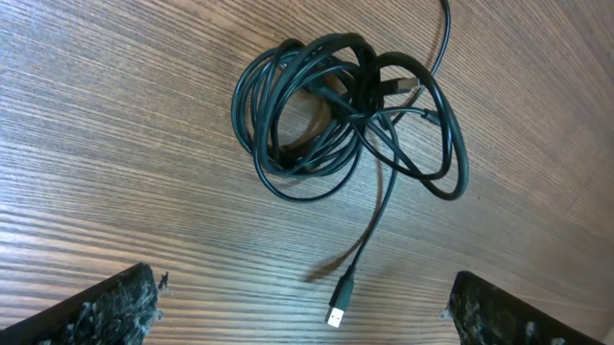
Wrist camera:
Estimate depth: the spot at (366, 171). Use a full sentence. Seen from the camera, the spot at (366, 171) lies at a depth of 24.2 centimeters.
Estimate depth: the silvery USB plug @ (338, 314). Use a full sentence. Seen from the camera, the silvery USB plug @ (338, 314) lies at a depth of 24.8 centimeters.
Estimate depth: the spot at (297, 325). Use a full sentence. Seen from the camera, the spot at (297, 325) lies at a depth of 27.4 centimeters.
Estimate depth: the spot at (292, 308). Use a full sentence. Seen from the camera, the spot at (292, 308) lies at a depth of 26.3 centimeters.
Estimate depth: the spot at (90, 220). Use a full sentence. Seen from the camera, the spot at (90, 220) lies at a depth of 17.6 centimeters.
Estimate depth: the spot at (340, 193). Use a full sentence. Seen from the camera, the spot at (340, 193) lies at a depth of 24.0 centimeters.
